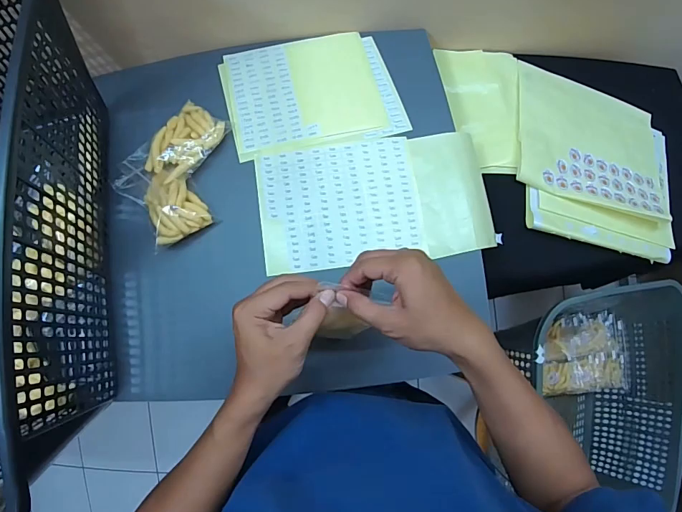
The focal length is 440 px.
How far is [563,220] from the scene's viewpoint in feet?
2.06

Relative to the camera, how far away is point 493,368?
0.36 meters

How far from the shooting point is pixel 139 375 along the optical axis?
1.675 ft

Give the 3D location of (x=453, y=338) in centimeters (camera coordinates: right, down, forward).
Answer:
(9.6, 6.8, 35.8)

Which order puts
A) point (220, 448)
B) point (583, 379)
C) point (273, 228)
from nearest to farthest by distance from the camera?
point (220, 448)
point (273, 228)
point (583, 379)

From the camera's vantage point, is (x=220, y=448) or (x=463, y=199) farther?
(x=463, y=199)

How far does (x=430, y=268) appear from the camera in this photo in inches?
14.81

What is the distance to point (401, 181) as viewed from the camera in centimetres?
56.9

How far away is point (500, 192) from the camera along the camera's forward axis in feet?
2.14

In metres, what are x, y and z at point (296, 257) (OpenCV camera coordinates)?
(-0.056, 0.001, 0.551)

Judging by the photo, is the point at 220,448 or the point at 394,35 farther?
the point at 394,35

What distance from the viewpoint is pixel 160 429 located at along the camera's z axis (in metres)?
1.31

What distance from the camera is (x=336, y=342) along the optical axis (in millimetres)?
504

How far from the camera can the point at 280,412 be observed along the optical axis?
465 mm

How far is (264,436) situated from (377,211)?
1.003ft

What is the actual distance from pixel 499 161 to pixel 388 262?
0.38 m

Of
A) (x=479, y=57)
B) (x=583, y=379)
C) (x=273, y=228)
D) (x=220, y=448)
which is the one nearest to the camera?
(x=220, y=448)

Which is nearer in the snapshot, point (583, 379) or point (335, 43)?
point (335, 43)

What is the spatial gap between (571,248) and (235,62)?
596 millimetres

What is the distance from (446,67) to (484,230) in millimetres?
284

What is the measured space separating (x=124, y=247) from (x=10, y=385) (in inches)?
13.48

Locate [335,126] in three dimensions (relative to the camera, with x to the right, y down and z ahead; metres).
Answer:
(-0.005, -0.172, 0.576)

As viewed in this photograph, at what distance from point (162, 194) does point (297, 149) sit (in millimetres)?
187
